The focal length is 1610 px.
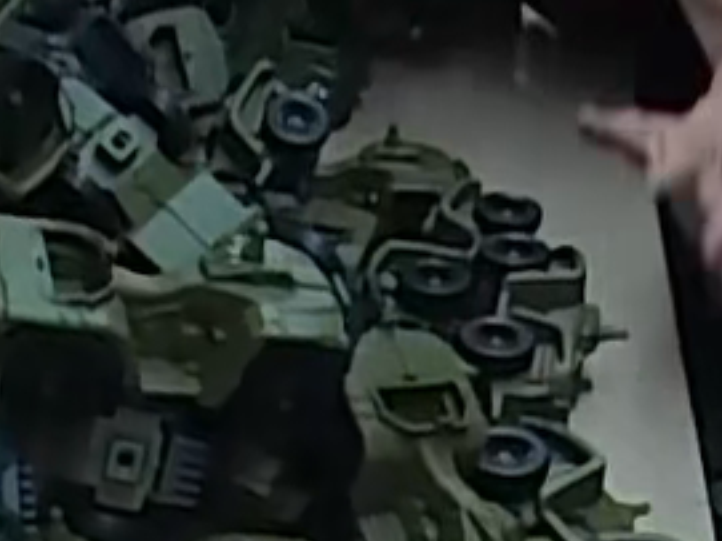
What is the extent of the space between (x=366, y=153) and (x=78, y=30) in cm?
24.5

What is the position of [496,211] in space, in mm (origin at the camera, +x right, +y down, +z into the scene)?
(85, -37, 1056)

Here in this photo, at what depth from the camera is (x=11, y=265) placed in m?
0.69

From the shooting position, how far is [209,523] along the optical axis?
2.495 feet

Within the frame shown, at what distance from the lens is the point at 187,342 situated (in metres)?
0.73

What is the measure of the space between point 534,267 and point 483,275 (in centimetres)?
3.2

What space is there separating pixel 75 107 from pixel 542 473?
0.30 m

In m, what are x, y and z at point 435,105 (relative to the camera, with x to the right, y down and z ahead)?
(0.062, -0.141, 1.420)

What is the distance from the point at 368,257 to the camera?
102.2 cm

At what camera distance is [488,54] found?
1434mm

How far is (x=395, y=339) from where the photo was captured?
0.80 m

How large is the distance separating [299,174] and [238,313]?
341 millimetres

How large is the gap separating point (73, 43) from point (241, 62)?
0.34 metres

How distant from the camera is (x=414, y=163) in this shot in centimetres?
112.4

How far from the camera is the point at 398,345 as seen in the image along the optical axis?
0.80 metres

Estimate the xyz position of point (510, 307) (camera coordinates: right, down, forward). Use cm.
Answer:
(8.5, 2.2, 95.3)

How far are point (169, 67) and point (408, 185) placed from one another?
0.21m

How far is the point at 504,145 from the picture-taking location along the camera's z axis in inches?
59.22
